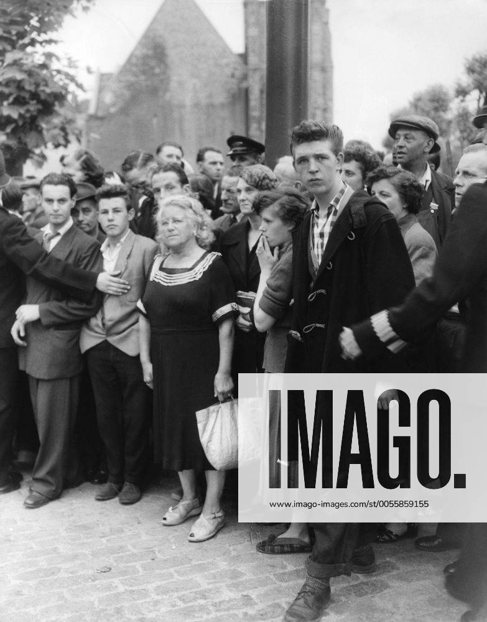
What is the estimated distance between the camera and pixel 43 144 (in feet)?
28.7

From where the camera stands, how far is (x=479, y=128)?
4867 mm

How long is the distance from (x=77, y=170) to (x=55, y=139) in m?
2.44

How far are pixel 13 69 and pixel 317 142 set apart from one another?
5.61 metres

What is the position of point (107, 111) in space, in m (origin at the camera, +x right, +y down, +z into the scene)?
(-4.59, -6.73, 24.61)

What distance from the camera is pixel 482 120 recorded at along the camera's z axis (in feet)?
15.4

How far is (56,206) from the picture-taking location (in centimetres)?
518

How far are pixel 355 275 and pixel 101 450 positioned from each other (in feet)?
9.72

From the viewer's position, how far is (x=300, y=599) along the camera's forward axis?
3.47 m

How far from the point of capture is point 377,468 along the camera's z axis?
3701 mm

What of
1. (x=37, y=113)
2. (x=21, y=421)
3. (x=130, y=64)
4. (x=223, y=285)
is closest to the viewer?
(x=223, y=285)

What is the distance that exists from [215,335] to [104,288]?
0.93 metres

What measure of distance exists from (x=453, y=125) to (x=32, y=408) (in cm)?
495

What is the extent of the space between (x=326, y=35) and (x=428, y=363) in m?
13.4

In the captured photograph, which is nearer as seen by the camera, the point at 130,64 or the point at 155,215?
the point at 155,215

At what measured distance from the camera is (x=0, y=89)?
816 cm

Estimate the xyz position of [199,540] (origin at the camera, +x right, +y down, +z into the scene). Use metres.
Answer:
(-0.26, 1.39, 4.43)

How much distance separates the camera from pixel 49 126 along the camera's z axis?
8.71 metres

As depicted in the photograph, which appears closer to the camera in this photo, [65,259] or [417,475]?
[417,475]

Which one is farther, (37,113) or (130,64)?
(130,64)

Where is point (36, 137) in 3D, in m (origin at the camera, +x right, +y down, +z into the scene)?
(-2.46, -2.06, 8.67)

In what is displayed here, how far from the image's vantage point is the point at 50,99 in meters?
8.43

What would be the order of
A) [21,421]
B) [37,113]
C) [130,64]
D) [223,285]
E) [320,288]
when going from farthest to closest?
1. [130,64]
2. [37,113]
3. [21,421]
4. [223,285]
5. [320,288]
